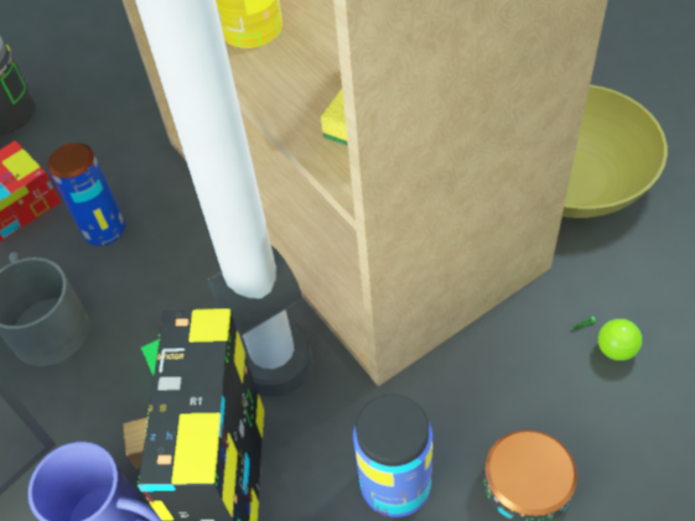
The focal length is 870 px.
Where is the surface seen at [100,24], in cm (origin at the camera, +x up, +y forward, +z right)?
(35.7, 131.3, -37.2)

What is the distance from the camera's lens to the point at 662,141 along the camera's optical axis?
1.016 m

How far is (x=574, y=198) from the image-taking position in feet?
3.451

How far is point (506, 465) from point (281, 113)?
392mm

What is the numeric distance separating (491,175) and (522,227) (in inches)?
4.99

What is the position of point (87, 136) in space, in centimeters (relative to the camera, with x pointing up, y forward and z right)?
(16.8, 117.7, -35.2)

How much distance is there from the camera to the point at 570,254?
1.010 meters

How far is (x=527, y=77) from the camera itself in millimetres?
704

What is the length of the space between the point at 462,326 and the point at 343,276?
0.146 m

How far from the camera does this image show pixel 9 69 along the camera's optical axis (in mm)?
1131

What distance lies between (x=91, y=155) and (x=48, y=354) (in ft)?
0.743

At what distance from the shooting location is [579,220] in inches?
40.83

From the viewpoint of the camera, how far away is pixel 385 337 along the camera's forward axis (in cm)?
86.1

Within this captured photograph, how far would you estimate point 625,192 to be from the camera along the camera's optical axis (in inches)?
40.82

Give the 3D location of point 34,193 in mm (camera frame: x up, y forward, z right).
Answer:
(83, 1071, -387)

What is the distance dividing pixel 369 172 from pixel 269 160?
47.1 centimetres

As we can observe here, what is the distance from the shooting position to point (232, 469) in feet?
2.421
